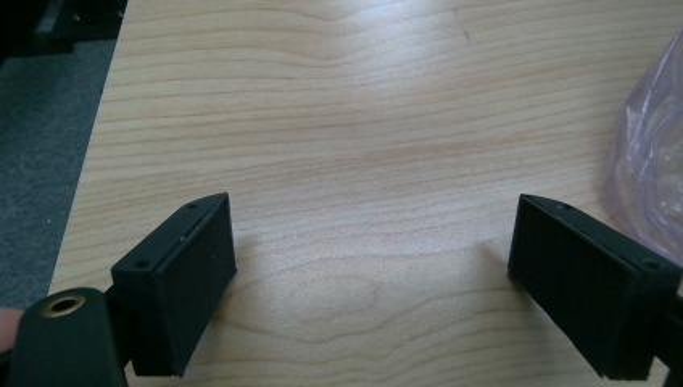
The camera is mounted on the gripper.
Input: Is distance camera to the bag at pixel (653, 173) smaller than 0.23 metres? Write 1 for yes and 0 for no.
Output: 1
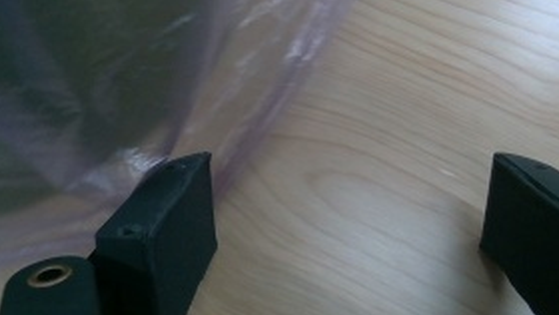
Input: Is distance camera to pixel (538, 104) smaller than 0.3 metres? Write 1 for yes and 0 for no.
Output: 1
